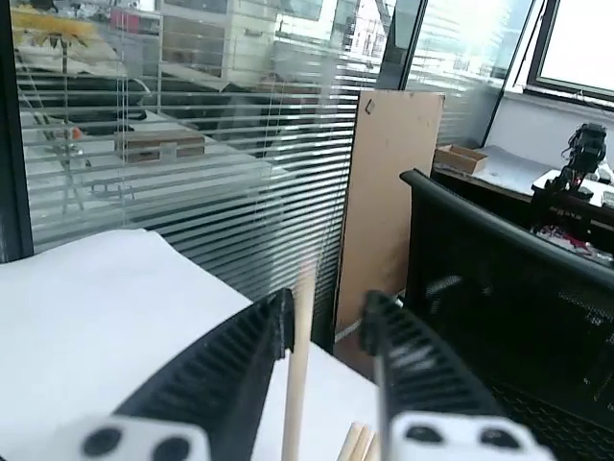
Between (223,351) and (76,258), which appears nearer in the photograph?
(223,351)

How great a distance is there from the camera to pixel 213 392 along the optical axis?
0.295 ft

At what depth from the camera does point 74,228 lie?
650 mm

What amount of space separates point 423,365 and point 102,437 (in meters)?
0.065

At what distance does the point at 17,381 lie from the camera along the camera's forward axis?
15.79 inches

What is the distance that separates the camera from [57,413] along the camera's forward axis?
1.252ft

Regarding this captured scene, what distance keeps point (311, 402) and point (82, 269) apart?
13.71 inches

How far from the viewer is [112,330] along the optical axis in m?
0.482

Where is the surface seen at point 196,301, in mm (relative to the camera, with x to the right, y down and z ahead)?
(-152, 89, 552)

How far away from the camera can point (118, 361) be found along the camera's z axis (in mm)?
446

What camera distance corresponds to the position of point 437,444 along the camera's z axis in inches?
2.85

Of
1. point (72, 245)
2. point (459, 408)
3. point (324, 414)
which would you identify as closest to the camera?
point (459, 408)

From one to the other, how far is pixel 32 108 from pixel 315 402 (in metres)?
0.502

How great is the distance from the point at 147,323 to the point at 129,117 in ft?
1.099

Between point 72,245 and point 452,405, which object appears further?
point 72,245

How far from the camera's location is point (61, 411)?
385mm

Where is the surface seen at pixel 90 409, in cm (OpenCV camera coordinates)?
(-20.3, 16.1, 39.2)

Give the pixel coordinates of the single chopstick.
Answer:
(298, 384)
